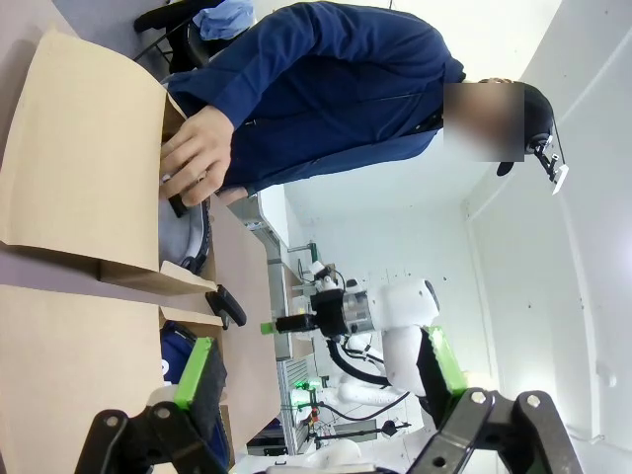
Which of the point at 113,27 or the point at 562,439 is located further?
the point at 113,27

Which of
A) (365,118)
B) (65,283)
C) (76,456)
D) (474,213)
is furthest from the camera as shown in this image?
(474,213)

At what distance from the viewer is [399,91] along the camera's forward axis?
2.309 feet

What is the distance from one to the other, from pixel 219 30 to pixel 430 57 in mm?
1357

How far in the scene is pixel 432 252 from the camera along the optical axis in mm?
3794

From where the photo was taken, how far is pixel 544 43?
1948mm

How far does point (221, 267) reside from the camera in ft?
2.594

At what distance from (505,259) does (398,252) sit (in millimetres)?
1166

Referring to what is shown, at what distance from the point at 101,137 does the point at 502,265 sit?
347.8cm

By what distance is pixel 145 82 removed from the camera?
14.29 inches

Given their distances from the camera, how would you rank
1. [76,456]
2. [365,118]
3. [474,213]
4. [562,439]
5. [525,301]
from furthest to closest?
1. [474,213]
2. [525,301]
3. [365,118]
4. [76,456]
5. [562,439]

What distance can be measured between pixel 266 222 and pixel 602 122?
2.078 m

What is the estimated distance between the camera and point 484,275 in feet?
11.491

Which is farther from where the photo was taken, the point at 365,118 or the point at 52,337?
the point at 365,118

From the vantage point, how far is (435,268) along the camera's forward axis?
3751 mm

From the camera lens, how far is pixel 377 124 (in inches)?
29.66

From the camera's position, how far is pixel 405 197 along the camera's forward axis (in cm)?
361.8

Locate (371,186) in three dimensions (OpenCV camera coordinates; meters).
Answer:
(0.532, -0.537, 3.367)

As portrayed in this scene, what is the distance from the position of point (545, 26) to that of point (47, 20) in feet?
9.163

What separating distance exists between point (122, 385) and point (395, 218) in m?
3.791

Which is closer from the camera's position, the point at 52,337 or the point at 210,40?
the point at 52,337

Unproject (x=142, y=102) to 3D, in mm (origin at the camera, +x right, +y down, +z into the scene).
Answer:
(-199, -161, 357)

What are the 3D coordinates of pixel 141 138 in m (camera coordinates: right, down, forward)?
(-0.192, -0.114, 0.352)
